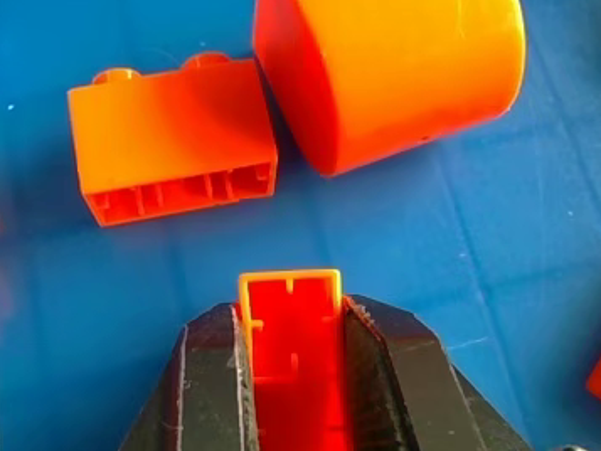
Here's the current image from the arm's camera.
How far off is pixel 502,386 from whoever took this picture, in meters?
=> 0.107 m
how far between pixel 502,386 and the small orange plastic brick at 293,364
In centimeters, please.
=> 3.5 cm
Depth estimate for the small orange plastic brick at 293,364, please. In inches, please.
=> 3.8 in
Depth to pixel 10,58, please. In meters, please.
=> 0.121 m
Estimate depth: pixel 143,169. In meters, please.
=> 0.099 m
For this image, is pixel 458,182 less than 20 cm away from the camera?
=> yes
